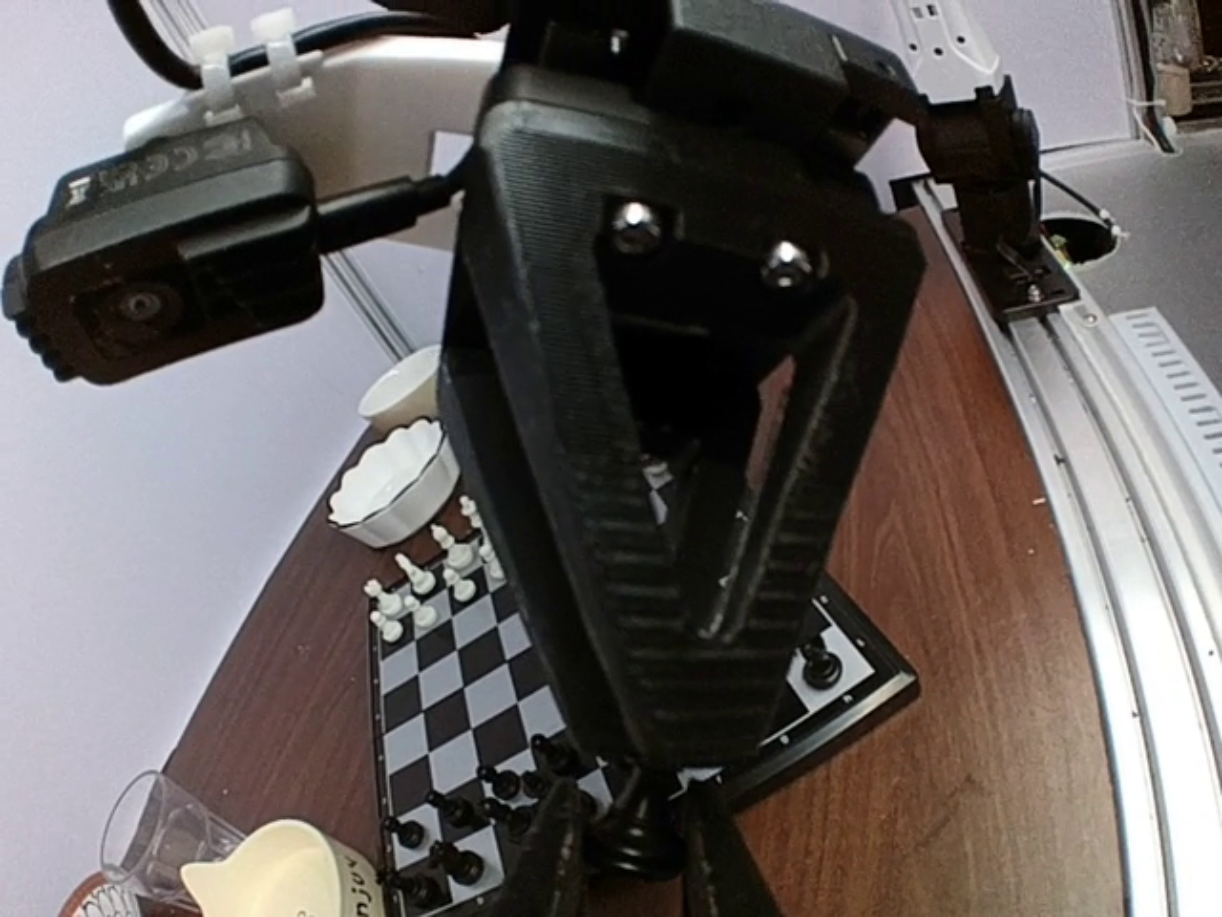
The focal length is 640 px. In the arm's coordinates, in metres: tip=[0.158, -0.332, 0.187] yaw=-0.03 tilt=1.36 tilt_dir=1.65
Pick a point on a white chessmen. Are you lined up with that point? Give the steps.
White chessmen: pixel (426, 579)
Where the gripper would land if it went straight down: below the image
Gap right in the image ≈ -0.233 m
Gap up in the image ≈ 0.260 m
Image right, in the arm's axes = (cos(yaw), sin(yaw)) = (cos(-0.03), sin(-0.03)) = (1.000, -0.030)
Image up, in the arm's axes = (-sin(yaw), cos(yaw)) = (0.030, 1.000)
Move = gap right * image right + gap up * image up = -0.233 * (1.000, -0.030) + 0.260 * (0.030, 1.000) = (-0.225, 0.267) m
Goal = tip + move = (0.158, -0.332) + (-0.225, 0.267) = (-0.067, -0.065) m
Distance to move = sqrt((-0.225)^2 + 0.267^2) = 0.349 m
Lined up (within 0.02 m)? 0.349 >= 0.02, so no
